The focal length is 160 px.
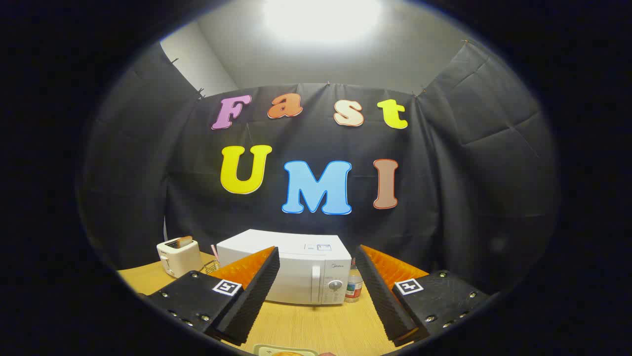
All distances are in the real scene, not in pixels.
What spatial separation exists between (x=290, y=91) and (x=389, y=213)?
3.570 ft

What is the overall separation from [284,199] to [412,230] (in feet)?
2.300

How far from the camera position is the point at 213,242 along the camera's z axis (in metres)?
0.730

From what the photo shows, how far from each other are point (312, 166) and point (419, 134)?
698 millimetres

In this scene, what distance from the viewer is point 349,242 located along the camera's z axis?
756 millimetres

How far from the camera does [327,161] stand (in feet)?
2.707

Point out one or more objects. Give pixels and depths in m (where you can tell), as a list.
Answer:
- closed microwave [296,277]: 0.368 m
- counter [306,326]

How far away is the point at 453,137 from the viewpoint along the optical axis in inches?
24.98

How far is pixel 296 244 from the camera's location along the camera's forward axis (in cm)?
48.3

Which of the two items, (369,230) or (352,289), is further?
(369,230)

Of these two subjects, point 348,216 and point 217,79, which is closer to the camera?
point 348,216

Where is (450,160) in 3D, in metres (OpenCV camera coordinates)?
(0.719, -0.152, 0.672)

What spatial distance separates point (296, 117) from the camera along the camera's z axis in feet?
2.910

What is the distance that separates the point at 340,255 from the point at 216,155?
3.048 ft

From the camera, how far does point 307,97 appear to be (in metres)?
0.913

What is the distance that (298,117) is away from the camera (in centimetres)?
88.4

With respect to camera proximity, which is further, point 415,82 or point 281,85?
point 415,82

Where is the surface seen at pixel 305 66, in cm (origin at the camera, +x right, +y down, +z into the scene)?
(-20.2, -181.4, 159.0)
